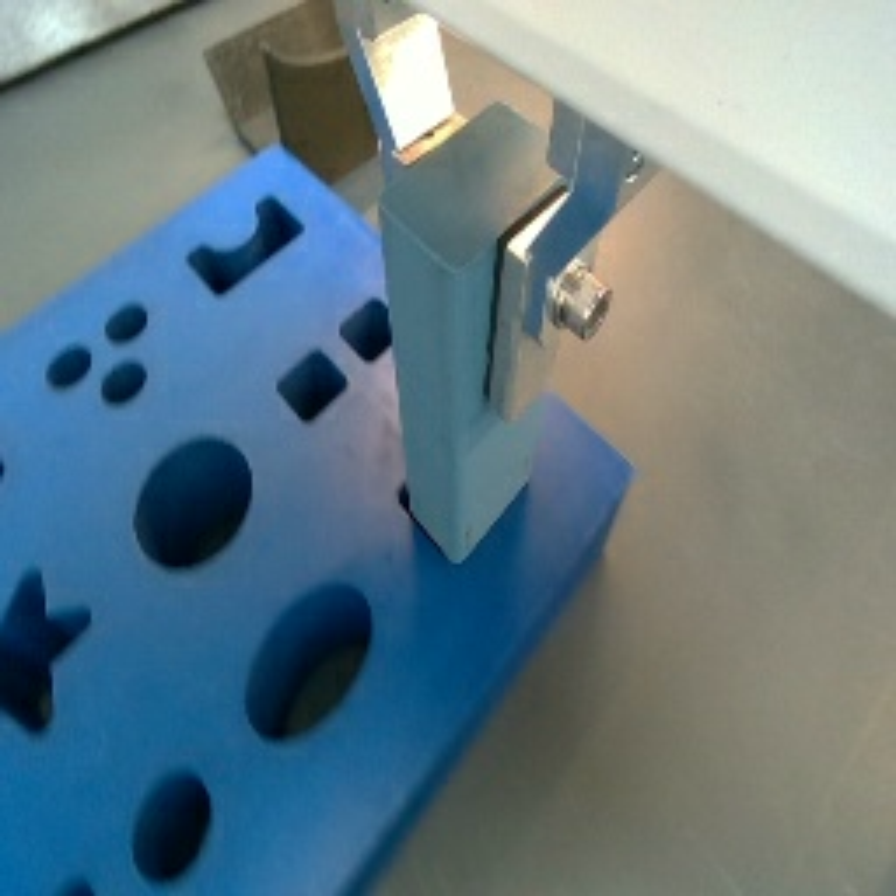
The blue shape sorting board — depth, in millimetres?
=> 176 mm
